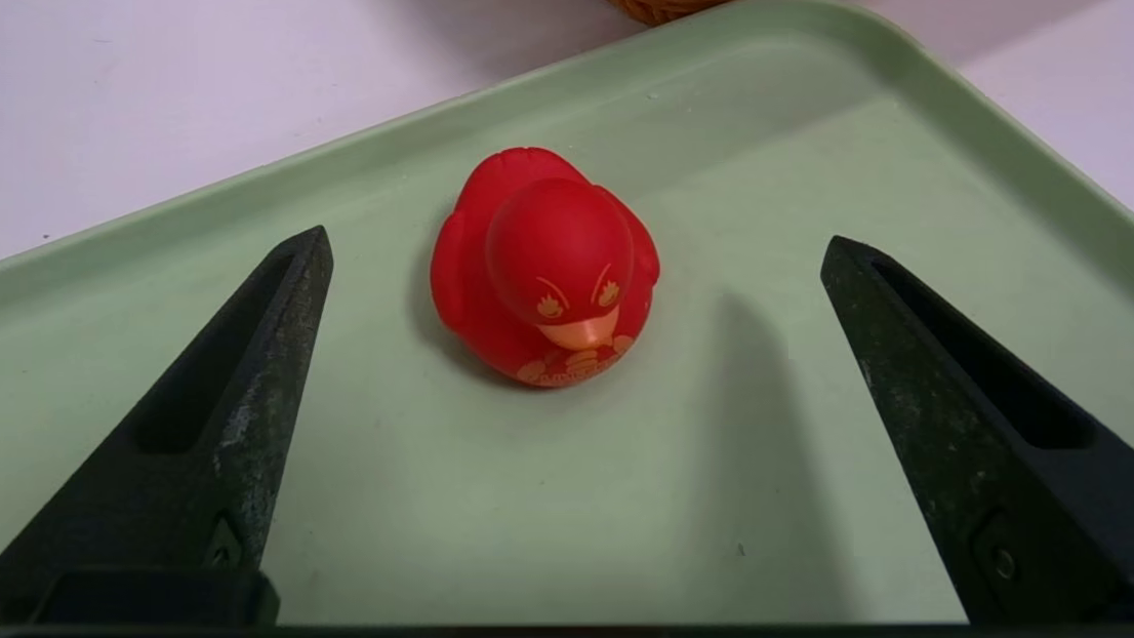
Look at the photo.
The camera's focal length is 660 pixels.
How wide is the red rubber duck, for grasping purposes (m)?
Approx. 0.046 m

the depth at the green tray (m)?
Approx. 0.128 m

